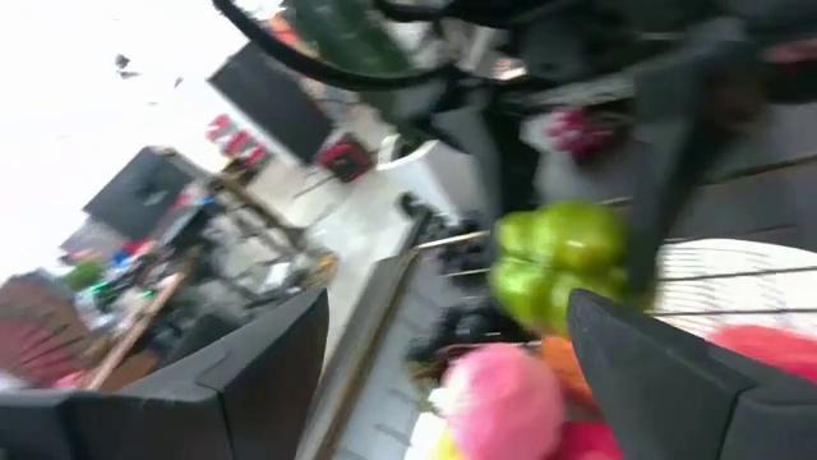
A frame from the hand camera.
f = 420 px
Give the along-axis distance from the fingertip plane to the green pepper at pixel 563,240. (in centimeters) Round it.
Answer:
5 centimeters
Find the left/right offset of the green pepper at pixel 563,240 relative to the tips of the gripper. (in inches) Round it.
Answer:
right 2 inches
